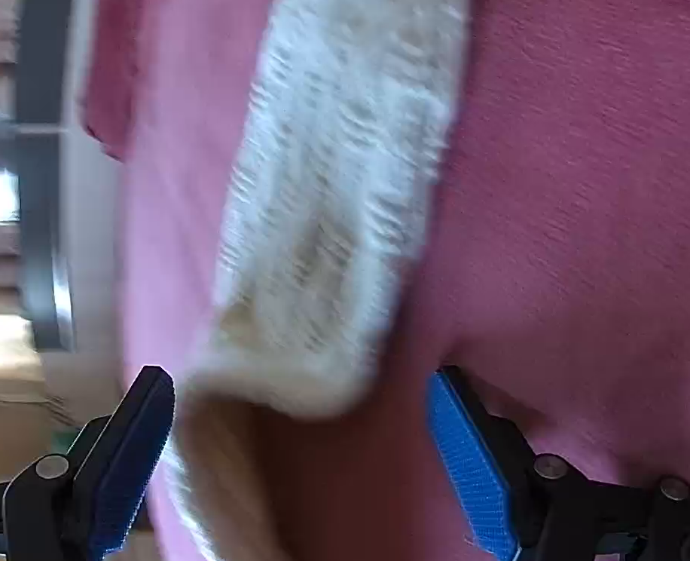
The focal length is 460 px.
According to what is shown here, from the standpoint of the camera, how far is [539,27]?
0.09 meters

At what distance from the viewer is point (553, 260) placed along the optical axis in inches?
3.78

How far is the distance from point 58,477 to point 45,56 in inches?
66.89

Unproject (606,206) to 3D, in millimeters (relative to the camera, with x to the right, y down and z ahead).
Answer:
(53, -14, 83)

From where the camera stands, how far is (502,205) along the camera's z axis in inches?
4.23

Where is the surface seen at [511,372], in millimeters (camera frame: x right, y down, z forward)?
(40, 22, 107)

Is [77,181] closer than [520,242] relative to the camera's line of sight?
No

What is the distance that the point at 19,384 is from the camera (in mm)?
1811

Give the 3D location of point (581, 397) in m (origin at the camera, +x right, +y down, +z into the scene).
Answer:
(0.051, 0.025, 0.090)

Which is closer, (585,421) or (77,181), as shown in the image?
(585,421)

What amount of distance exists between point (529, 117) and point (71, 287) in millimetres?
1960

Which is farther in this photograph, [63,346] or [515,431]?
[63,346]

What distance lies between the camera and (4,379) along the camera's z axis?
1.77m

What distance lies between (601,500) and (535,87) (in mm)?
87

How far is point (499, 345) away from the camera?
0.11 metres

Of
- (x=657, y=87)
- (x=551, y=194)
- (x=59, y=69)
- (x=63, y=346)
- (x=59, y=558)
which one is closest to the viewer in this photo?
(x=59, y=558)

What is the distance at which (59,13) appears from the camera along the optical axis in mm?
1159

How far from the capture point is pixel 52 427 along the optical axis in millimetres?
1999

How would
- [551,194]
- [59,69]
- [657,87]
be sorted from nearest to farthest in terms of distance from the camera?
[657,87]
[551,194]
[59,69]

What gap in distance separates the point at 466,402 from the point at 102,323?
2017mm

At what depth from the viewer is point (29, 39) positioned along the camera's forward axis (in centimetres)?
116.6

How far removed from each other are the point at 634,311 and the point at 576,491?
0.04 meters

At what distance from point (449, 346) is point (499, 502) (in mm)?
57
